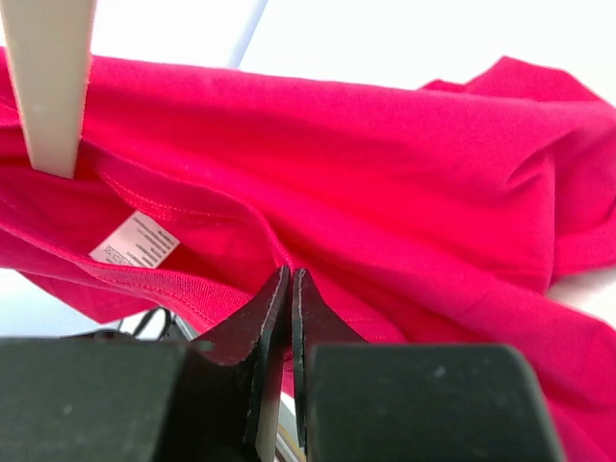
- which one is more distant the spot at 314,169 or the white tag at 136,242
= spot at 314,169
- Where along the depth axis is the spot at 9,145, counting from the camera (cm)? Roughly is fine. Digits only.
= 15
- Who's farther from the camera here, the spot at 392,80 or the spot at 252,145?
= spot at 392,80
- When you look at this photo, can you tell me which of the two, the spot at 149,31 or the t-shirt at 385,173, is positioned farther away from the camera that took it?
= spot at 149,31
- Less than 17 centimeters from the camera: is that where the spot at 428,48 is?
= no
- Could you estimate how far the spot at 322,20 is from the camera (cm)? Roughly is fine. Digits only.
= 53
